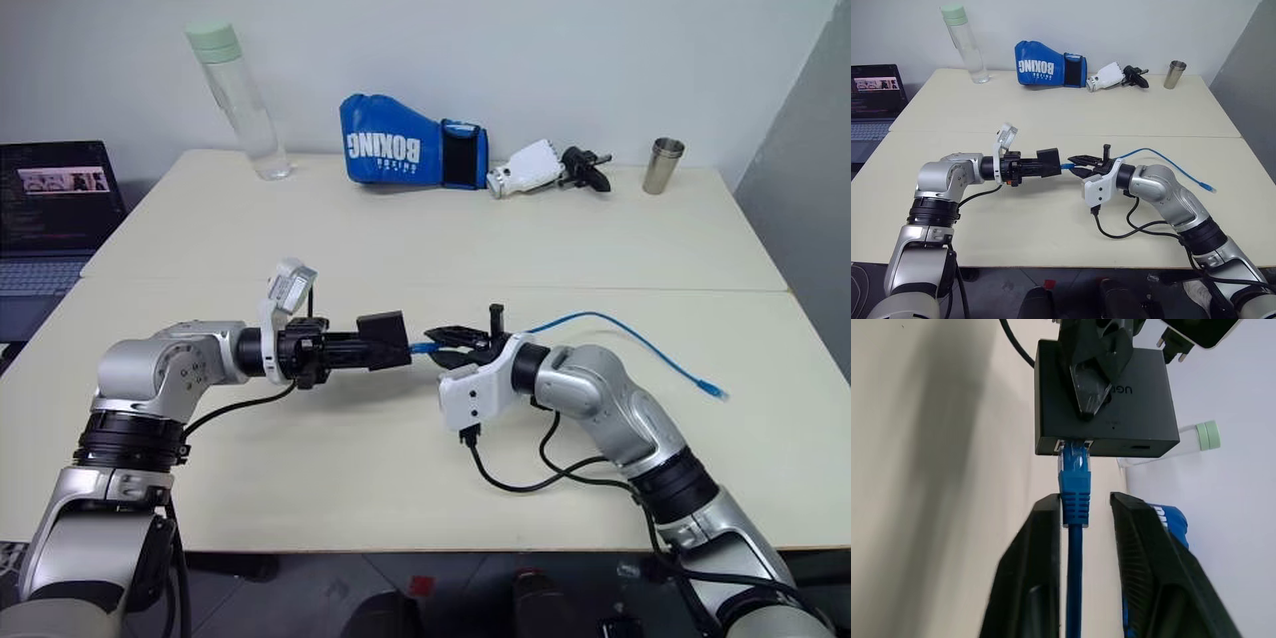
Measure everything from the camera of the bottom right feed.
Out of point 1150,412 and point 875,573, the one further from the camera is point 875,573.
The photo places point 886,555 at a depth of 139 millimetres.
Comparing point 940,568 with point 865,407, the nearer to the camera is point 865,407.
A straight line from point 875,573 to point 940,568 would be 41 millimetres long.
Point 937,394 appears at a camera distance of 194 millimetres.
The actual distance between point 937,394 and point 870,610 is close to 141 millimetres.
